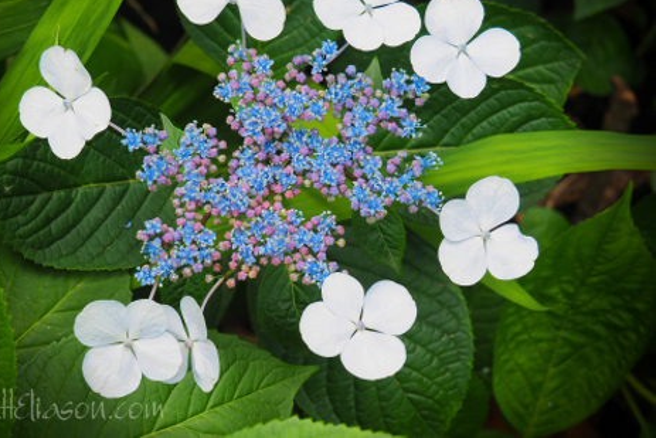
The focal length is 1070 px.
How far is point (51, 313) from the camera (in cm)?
36.1
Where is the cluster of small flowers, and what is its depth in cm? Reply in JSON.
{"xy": [328, 104], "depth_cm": 32.8}
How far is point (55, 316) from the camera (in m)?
0.361
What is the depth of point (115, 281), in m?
0.364
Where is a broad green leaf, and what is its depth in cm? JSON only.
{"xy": [71, 29], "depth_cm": 35.4}
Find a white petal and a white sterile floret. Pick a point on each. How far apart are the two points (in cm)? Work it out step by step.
White petal: pixel (373, 355), depth ≈ 31.3 cm
White sterile floret: pixel (360, 325), depth ≈ 31.4 cm
Difference in the image plane ≈ 0.9 cm
Depth difference = 31.4 - 31.3 = 0.1 cm
Straight-line distance = √(difference in the image plane² + depth difference²) = √(0.9² + 0.1²) = 0.9 cm
